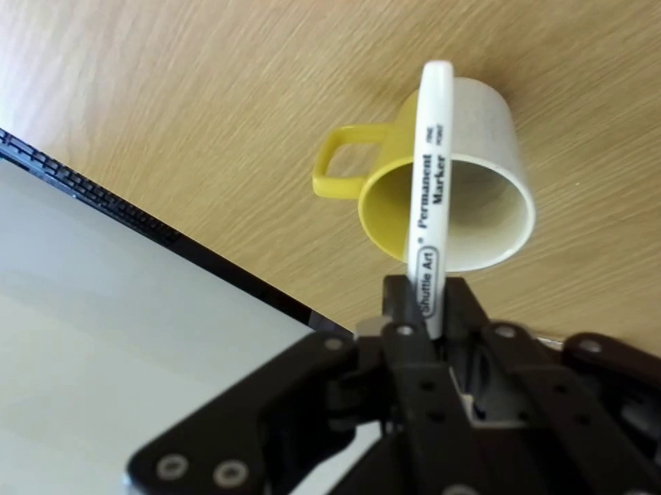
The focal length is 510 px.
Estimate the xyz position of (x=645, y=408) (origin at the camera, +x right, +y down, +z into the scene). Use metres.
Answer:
(0.068, 0.035, 0.107)

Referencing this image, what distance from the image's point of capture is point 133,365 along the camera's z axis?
67.0cm

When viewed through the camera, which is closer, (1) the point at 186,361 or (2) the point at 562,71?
(2) the point at 562,71

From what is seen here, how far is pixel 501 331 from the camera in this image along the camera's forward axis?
12.7cm

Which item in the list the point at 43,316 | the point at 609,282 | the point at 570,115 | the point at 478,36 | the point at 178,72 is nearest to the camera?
the point at 478,36

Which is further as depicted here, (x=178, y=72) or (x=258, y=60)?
(x=178, y=72)

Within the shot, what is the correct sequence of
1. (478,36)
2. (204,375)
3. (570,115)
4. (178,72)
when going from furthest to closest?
(204,375) → (178,72) → (570,115) → (478,36)

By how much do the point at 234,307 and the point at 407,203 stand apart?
1.595ft

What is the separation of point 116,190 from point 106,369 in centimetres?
26.6

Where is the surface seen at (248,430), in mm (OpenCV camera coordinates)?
(-15, 33, 91)

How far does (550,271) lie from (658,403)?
38.8cm

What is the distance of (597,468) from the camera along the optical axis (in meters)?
0.074

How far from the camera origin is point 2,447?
0.570m

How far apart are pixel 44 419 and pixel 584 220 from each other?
0.617 meters

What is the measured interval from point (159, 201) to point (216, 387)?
327mm

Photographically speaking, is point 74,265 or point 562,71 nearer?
point 562,71

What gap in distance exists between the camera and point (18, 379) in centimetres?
59.6

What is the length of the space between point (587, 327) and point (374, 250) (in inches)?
9.59

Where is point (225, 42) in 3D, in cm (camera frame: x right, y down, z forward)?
(-7.2, -14.2, 35.0)

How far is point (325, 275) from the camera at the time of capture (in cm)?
54.3

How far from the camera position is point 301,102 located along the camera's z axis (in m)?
0.373

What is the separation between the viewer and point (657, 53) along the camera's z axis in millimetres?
290

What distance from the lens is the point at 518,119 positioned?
0.345m
